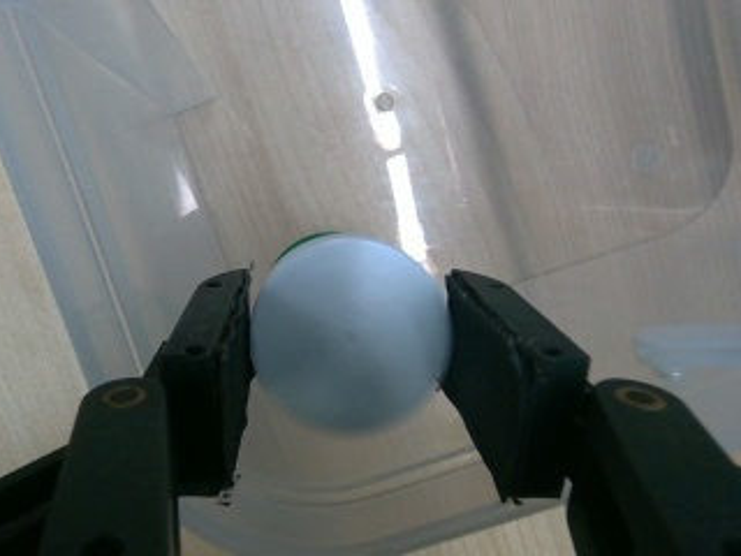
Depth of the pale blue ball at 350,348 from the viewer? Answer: Somewhere near 0.087 meters.
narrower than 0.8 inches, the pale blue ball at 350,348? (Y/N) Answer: N.
